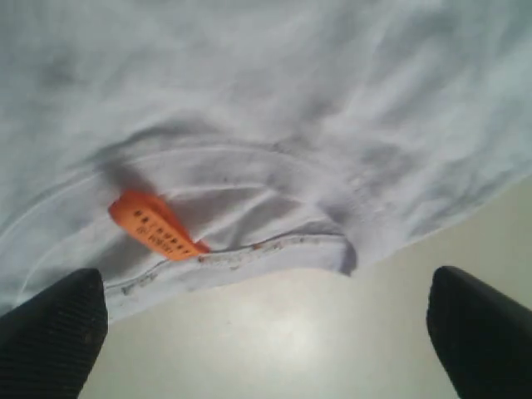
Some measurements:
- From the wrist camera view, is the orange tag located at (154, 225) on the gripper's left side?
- yes
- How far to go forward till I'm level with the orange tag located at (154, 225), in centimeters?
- Along where the gripper points, the separation between its tips and the orange tag located at (154, 225) is 5 centimeters.
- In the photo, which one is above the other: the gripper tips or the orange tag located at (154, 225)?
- The orange tag located at (154, 225) appears above the gripper tips in the photo.
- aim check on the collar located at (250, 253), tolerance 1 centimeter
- no
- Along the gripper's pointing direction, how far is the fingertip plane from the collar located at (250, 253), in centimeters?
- The gripper's remaining advance to be level with the collar located at (250, 253) is 7 centimeters.
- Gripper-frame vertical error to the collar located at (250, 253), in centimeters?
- The up/down move of the end effector in its own frame that lines it up with the collar located at (250, 253) is 3 centimeters down.
